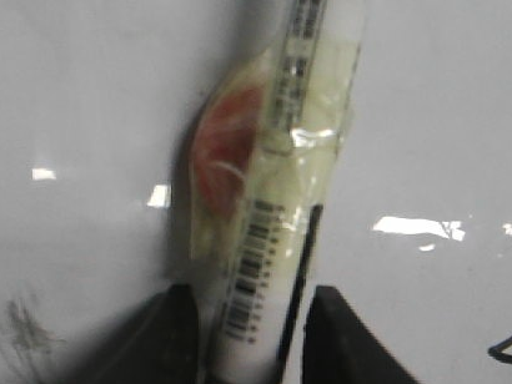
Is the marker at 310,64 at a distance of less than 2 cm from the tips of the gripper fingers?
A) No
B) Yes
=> A)
